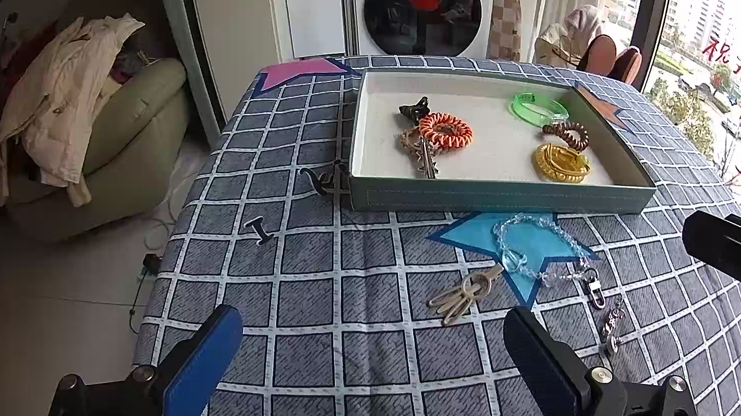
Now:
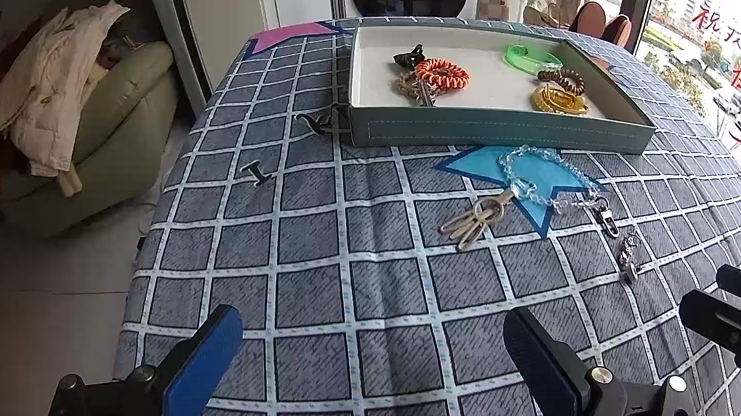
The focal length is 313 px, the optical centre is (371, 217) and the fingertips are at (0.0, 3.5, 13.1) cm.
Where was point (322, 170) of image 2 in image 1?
[321, 235]
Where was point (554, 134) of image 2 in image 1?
[551, 201]
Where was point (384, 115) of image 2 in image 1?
[383, 185]
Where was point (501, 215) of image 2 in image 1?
[488, 290]
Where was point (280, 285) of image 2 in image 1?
[278, 347]
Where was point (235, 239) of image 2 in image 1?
[238, 297]
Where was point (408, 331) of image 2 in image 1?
[390, 399]
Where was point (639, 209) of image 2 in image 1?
[630, 275]
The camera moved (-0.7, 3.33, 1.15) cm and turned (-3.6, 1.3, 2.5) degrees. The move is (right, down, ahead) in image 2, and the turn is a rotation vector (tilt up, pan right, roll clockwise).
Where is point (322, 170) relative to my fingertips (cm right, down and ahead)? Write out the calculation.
In image 1: (321, 235)
Lens distortion: small
With the camera's turn undone = (321, 235) rotated by (3.6, -1.3, -2.5) degrees = (314, 218)
Parallax in y = 218 - 170 = 48 px
Pixels from centre = 218 - 217 = 1 px
Depth = (focal length * move down - pixels from centre * move ahead) / parallax = (313 * 3.33 - 1 * 1.15) / 48 = (1042.29 - 1.15) / 48 = 1041.14 / 48 = 21.7 cm
Right of the camera = (x - centre x) * depth / focal length = (322 - 371) * 21.7 / 313 = -3.4 cm
Down from the camera = (y - centre y) * depth / focal length = (170 - 217) * 21.7 / 313 = -3.3 cm
Offset = (right, down, depth) - fingertips = (-3.4, -3.3, 21.7) - (0.0, 3.5, 13.1) = (-3.4, -6.8, 8.6) cm
Would the fingertips close on that exact spot? no
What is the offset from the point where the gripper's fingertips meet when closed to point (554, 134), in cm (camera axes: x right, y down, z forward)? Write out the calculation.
In image 1: (551, 201)
Lens distortion: too large to triangulate
Depth by eye: about 21.4 cm
Right of the camera: about 14.7 cm
Down from the camera: about -6.6 cm
Offset = (right, down, depth) - fingertips = (14.7, -6.6, 21.4) - (0.0, 3.5, 13.1) = (14.7, -10.1, 8.3) cm
Would the fingertips close on that exact spot? no
